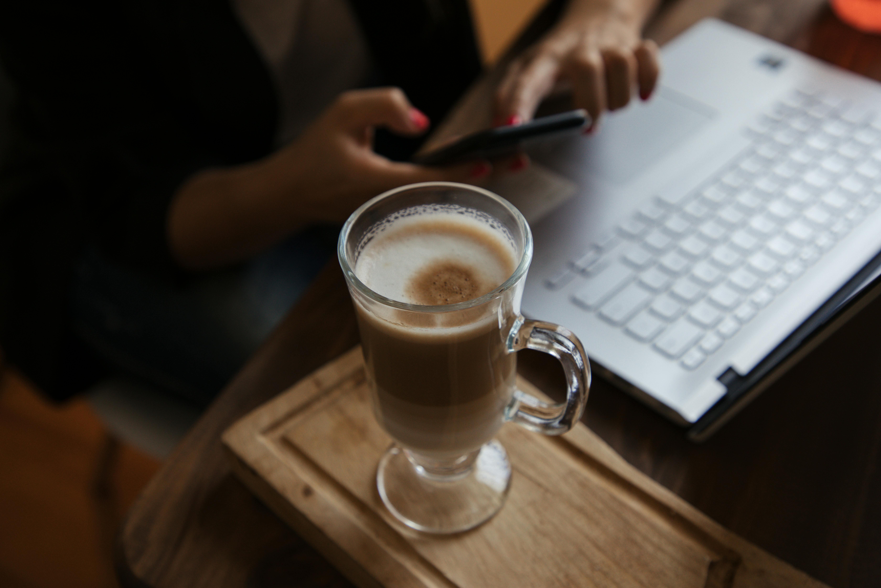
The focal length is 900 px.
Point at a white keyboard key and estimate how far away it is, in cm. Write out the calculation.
Location: (602, 286)
Opposite edges: (576, 303), (629, 268)
Size in pixels = sqrt((629 - 576)^2 + (303 - 268)^2) = 64 px
Physical size ≈ 3.5 cm
Depth = focal length * physical size / size in pixels = 900 * 3.5 / 64 = 49.2 cm
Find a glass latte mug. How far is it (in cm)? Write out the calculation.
Location: (448, 346)
Opposite edges: (432, 182), (470, 526)
Size in pixels = sqrt((470 - 432)^2 + (526 - 182)^2) = 346 px
Physical size ≈ 15.1 cm
Depth = focal length * physical size / size in pixels = 900 * 15.1 / 346 = 39.3 cm
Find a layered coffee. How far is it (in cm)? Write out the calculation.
Location: (439, 346)
Opposite edges: (433, 214), (442, 457)
Size in pixels = sqrt((442 - 433)^2 + (457 - 214)^2) = 243 px
Physical size ≈ 10.5 cm
Depth = focal length * physical size / size in pixels = 900 * 10.5 / 243 = 38.9 cm
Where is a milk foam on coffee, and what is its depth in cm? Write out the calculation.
Location: (435, 258)
Opposite edges: (356, 264), (513, 255)
Size in pixels = sqrt((513 - 356)^2 + (264 - 255)^2) = 157 px
Physical size ≈ 6.8 cm
Depth = focal length * physical size / size in pixels = 900 * 6.8 / 157 = 39.0 cm
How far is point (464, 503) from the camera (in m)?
0.427
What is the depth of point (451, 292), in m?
0.377
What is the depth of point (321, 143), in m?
0.550
